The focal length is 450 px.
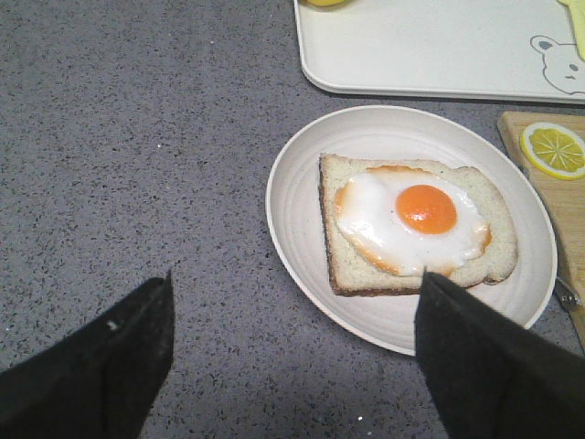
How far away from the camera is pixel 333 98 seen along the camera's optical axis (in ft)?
1.306

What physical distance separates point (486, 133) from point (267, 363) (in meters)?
0.276

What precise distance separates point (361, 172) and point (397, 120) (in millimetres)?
70

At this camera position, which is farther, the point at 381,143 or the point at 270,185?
the point at 381,143

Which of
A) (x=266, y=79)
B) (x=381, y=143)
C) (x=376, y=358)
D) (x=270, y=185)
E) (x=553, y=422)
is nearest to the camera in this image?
(x=553, y=422)

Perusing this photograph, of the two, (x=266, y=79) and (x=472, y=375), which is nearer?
(x=472, y=375)

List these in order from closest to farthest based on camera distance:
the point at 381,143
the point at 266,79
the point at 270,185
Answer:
the point at 270,185, the point at 381,143, the point at 266,79

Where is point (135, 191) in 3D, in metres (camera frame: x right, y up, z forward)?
(-0.111, 0.005, 0.317)

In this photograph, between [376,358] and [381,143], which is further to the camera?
[381,143]

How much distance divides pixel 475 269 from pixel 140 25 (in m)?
0.358

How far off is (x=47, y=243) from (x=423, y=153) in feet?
0.914

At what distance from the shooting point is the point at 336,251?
29.0 cm

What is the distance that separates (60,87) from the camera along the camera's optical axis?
36.5 cm

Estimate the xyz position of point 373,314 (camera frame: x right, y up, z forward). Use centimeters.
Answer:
(5.0, -7.2, 28.2)

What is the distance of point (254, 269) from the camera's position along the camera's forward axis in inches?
11.59

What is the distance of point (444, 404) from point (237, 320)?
19.4 centimetres

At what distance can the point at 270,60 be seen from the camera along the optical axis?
41.6 cm

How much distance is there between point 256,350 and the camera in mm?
265

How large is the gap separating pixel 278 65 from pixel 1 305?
28.5 centimetres

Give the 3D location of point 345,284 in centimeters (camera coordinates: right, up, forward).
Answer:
(3.3, -5.3, 27.8)

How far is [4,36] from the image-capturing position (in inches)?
15.42

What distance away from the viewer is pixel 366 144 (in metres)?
0.360

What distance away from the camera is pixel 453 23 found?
0.484 m
